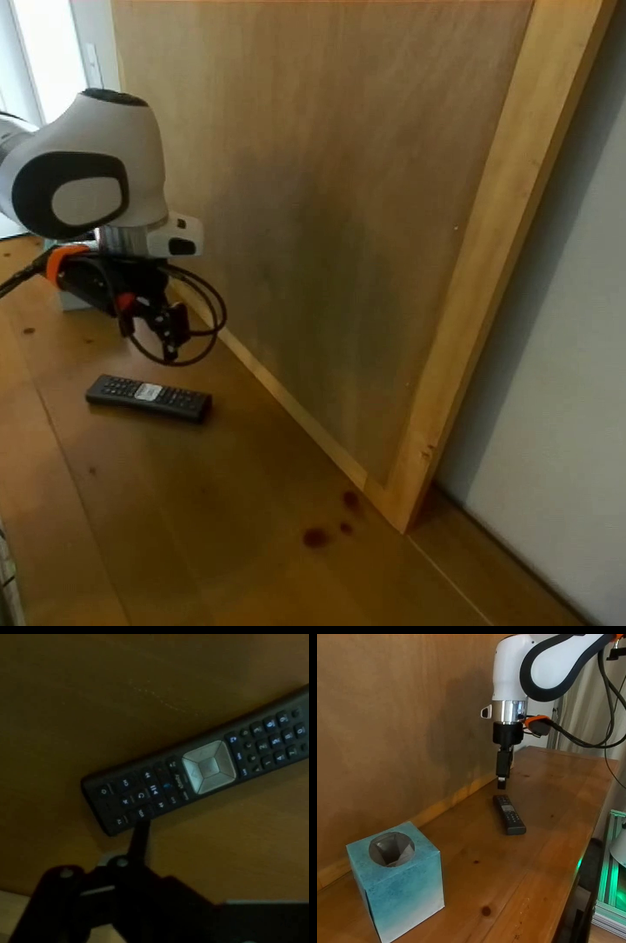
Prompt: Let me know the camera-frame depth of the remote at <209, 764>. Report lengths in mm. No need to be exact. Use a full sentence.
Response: The remote at <209, 764> lies at roughly 229 mm from the camera.

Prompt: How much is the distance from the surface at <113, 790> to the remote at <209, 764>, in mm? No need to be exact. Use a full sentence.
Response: In the real scene, the surface at <113, 790> and the remote at <209, 764> are separated by 73 mm, point to point.

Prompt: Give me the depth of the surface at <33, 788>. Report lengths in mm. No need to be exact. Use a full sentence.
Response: In camera coordinates, the surface at <33, 788> has a depth of 263 mm.

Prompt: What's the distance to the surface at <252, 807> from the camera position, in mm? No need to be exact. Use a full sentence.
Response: The camera sees the surface at <252, 807> at a depth of 267 mm.

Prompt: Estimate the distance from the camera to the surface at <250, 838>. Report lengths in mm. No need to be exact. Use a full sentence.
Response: Seen from the camera, the surface at <250, 838> lies at a depth of 277 mm.

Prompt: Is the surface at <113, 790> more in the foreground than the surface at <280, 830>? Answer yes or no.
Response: Yes

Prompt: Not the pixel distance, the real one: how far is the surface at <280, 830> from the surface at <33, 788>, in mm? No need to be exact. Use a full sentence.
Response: A string stretched from the surface at <280, 830> to the surface at <33, 788> would measure 214 mm.

